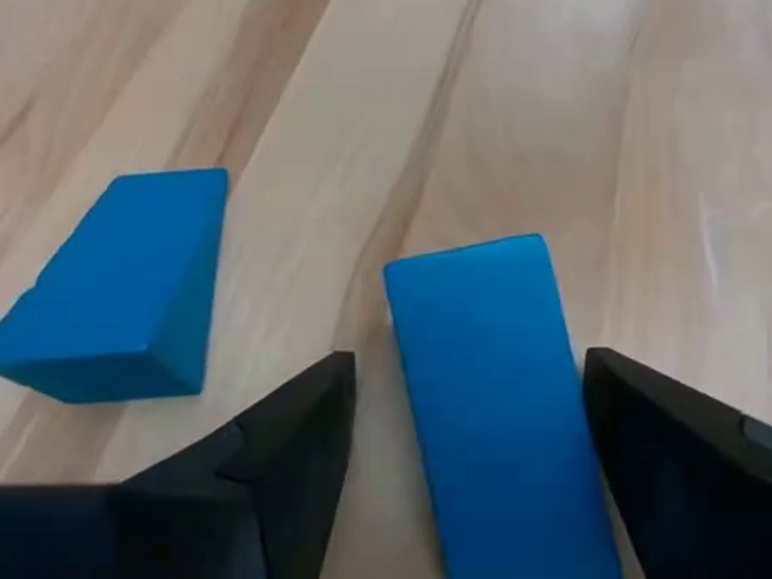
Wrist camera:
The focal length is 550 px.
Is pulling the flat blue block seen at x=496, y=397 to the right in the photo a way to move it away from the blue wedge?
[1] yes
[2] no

[1]

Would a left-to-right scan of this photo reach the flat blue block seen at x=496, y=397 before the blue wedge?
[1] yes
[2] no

[2]

